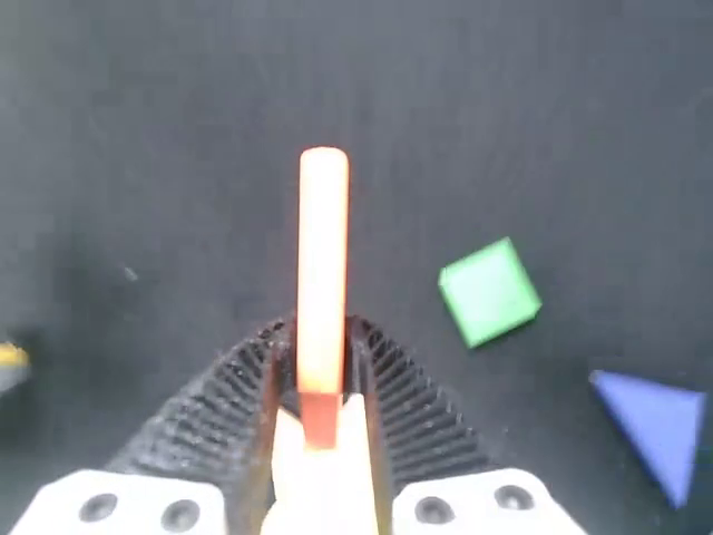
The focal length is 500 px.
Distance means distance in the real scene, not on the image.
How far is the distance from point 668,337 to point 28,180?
32.7cm

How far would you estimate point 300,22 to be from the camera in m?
0.26

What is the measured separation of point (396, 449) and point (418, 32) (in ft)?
0.75

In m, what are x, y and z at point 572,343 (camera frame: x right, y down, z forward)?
(0.104, 0.040, 0.239)

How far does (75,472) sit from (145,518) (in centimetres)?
21.7

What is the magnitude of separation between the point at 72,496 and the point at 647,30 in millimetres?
298

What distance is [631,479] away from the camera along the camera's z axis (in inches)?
9.05

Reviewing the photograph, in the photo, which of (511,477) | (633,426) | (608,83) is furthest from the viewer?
(608,83)

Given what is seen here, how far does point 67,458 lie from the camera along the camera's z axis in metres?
0.25

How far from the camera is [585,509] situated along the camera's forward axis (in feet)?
0.76

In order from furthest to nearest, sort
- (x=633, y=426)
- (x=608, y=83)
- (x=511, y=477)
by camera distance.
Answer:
1. (x=608, y=83)
2. (x=633, y=426)
3. (x=511, y=477)

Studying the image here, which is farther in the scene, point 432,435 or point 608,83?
point 608,83

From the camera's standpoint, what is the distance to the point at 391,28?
260mm

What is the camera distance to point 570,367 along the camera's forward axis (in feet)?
0.78

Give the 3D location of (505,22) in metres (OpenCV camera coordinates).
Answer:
(0.078, -0.119, 0.257)

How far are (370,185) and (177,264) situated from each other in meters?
0.10

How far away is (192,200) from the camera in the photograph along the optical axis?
258mm

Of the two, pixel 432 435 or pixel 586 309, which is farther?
pixel 586 309

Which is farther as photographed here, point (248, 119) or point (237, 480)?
point (248, 119)

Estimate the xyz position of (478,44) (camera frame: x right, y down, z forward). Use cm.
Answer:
(6.5, -10.9, 25.7)

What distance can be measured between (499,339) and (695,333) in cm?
8.9

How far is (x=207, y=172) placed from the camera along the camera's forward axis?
0.26 meters

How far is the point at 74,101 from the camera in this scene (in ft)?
0.88
